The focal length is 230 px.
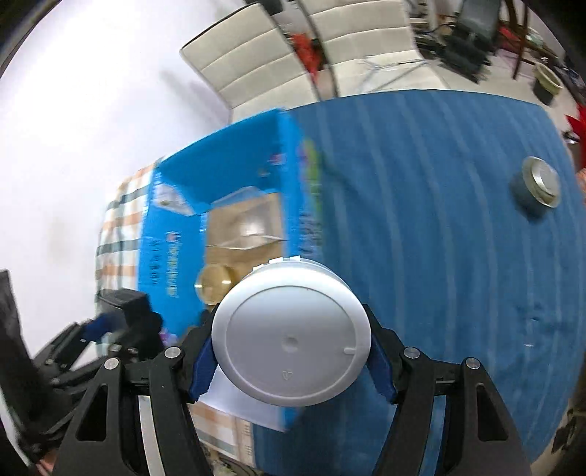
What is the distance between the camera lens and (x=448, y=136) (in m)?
0.235

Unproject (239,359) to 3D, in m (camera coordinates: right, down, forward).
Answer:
(-0.023, 0.049, 0.089)

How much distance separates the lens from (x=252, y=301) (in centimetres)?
8.8

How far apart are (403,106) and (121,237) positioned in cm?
74.3

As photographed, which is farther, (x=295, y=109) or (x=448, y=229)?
(x=295, y=109)

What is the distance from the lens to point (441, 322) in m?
0.213

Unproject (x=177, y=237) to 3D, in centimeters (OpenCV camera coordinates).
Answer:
(-18.2, -1.7, 32.9)

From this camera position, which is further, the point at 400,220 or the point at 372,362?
the point at 400,220

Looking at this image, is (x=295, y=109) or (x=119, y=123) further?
(x=119, y=123)

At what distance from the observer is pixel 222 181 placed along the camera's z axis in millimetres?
347

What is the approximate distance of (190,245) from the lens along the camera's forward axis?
345 millimetres

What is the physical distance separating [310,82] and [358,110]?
25.70 inches

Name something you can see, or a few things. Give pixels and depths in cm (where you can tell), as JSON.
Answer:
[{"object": "small metal-lidded tin", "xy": [538, 189]}, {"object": "round white plastic tub", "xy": [291, 339], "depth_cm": 8.7}]

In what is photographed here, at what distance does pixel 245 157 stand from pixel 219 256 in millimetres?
156

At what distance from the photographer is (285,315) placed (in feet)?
0.284

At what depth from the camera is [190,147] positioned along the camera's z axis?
0.970 feet

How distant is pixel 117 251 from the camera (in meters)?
0.529

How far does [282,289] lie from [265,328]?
19mm
